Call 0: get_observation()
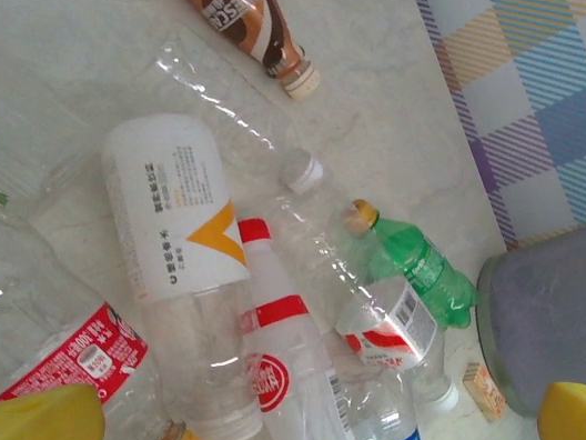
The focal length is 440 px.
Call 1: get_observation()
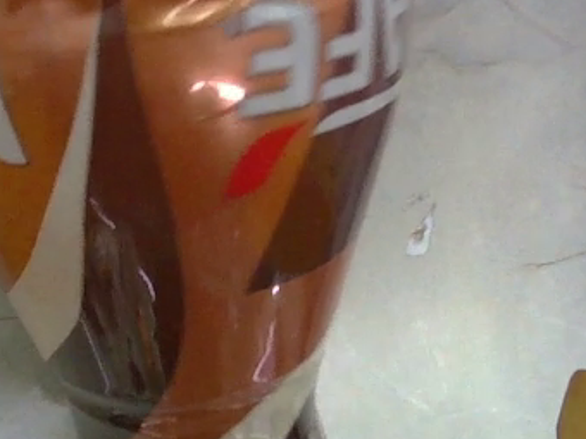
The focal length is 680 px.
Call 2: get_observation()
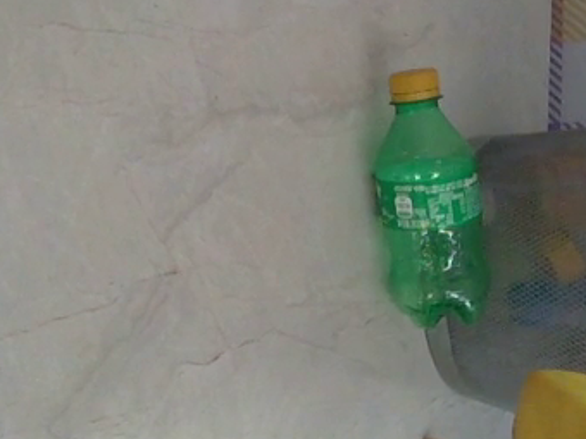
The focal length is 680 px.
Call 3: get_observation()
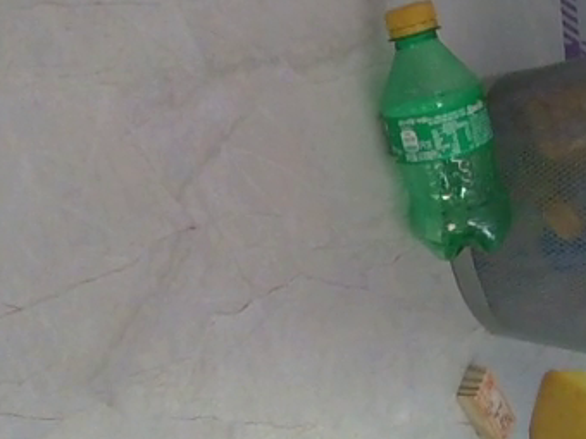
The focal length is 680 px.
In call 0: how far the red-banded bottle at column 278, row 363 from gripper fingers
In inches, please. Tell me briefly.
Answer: About 7.2 in straight-line.
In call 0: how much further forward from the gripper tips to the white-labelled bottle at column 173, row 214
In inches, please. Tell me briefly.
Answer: The white-labelled bottle at column 173, row 214: 5.6 in.
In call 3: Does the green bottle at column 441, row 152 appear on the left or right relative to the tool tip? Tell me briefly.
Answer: For the green bottle at column 441, row 152, it's right.
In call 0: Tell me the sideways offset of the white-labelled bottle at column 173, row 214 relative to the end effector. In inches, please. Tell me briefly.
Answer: Roughly 2.9 in left.
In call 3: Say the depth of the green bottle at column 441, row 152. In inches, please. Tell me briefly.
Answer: Roughly 16.0 in from the viewpoint.
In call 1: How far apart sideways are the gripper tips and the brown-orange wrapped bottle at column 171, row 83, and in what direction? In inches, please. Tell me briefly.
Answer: Looks like 0.2 in left.
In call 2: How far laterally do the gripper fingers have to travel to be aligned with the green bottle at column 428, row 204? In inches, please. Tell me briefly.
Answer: It's 5.0 in right.
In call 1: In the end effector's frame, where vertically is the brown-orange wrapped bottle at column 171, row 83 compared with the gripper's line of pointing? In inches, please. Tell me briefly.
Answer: Nudge it 2.1 in up.
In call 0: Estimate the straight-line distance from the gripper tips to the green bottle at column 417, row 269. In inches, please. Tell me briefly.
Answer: The gap is 11.6 in.
